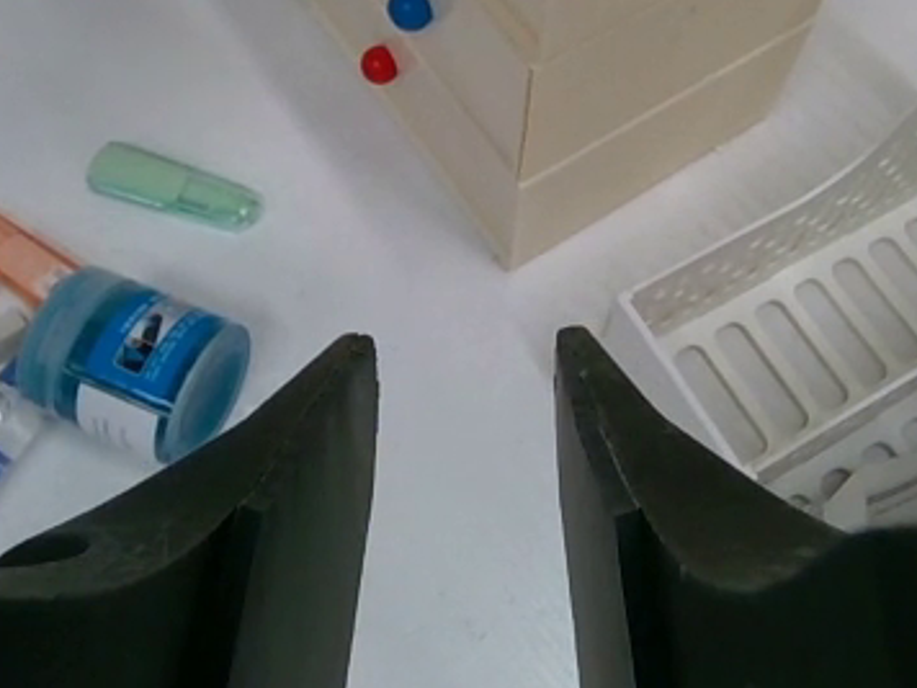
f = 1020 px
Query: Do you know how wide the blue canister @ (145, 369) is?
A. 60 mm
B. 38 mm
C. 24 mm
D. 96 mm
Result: A.
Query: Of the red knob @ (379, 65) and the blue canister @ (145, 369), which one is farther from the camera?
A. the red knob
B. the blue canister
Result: A.
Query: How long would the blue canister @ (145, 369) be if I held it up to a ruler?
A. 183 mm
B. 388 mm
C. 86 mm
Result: C.
